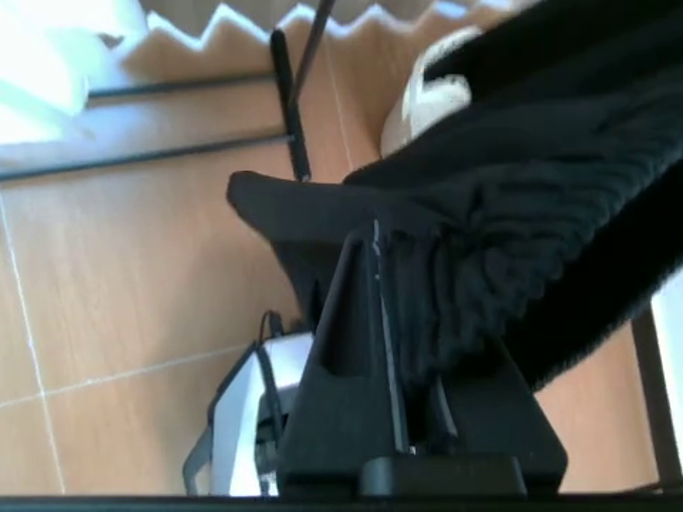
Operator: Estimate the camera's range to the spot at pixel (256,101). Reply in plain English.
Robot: It's about 124.2 cm away.
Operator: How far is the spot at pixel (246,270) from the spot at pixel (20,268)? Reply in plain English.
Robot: Best guess: 51.6 cm.
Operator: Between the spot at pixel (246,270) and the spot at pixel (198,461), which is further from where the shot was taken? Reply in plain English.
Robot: I think the spot at pixel (246,270).
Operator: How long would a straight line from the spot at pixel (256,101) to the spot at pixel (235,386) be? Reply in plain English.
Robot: They're about 73.9 cm apart.
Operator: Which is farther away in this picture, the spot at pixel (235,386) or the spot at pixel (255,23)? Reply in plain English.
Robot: The spot at pixel (255,23).
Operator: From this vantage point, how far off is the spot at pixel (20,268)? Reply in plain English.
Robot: Somewhere near 110.7 cm.
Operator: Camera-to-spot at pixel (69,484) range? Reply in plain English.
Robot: Estimated at 109.7 cm.
